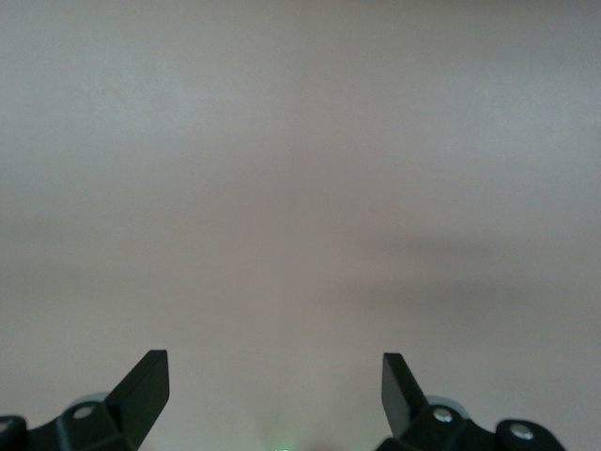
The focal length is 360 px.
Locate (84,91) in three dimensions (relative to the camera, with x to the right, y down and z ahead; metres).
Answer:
(-0.334, -0.206, 0.549)

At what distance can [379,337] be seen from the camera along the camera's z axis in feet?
2.05

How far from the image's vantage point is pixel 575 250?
0.59 metres

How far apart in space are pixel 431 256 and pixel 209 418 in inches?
19.21

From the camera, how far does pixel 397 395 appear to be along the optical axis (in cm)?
12.3

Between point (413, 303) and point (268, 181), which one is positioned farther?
point (413, 303)

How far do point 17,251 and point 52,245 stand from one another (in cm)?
6.0

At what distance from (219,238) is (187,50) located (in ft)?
0.95

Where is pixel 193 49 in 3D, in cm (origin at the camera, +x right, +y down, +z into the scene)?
(-16.2, -26.4, 53.6)

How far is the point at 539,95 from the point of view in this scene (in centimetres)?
54.7

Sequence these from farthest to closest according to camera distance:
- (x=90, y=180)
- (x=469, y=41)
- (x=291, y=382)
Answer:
(x=291, y=382)
(x=90, y=180)
(x=469, y=41)

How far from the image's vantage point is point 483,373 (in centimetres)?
63.2

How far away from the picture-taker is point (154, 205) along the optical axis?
23.02 inches

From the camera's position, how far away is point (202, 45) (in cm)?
53.5

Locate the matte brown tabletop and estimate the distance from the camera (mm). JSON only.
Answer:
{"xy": [300, 188], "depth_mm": 577}

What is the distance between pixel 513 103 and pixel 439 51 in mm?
139

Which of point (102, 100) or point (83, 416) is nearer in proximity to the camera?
point (83, 416)

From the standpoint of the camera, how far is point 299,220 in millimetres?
587
